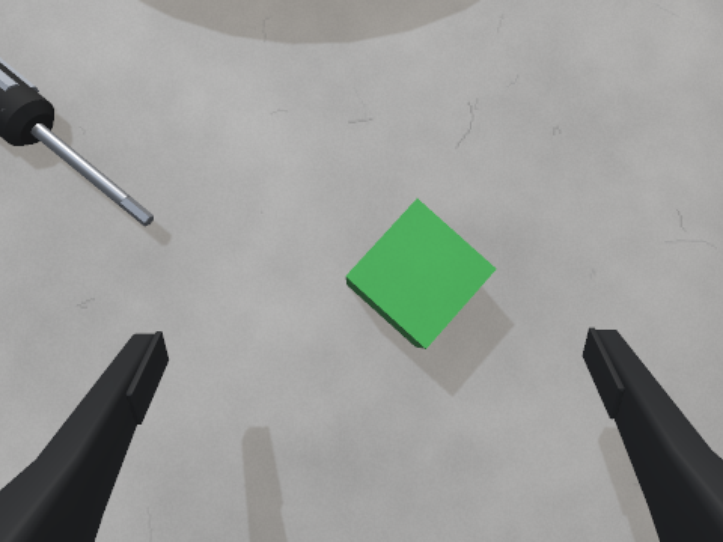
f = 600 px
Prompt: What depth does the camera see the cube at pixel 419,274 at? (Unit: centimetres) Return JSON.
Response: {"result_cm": 16.9}

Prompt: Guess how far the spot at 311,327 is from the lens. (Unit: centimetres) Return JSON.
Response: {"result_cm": 19.7}

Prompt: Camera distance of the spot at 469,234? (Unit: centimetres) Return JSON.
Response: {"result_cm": 20.1}

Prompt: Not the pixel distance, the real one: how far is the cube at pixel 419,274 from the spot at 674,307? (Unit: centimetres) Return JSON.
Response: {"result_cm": 9.6}

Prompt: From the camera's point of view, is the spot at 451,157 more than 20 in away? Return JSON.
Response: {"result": false}

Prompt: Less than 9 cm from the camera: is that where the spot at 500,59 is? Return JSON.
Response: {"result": false}

